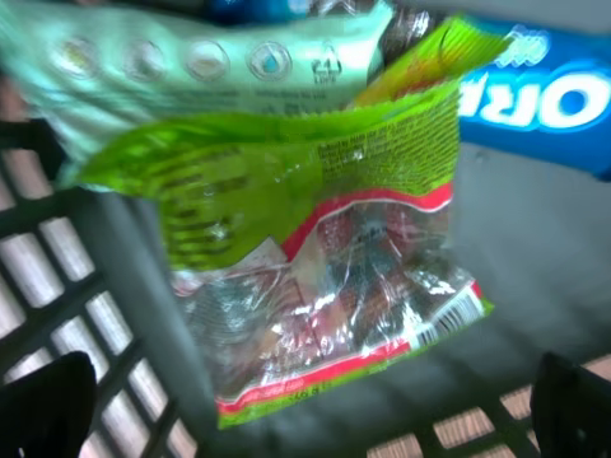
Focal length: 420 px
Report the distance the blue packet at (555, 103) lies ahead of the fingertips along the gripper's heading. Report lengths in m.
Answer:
0.099 meters
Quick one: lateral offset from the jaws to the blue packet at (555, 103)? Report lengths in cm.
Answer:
right 10.0 centimeters
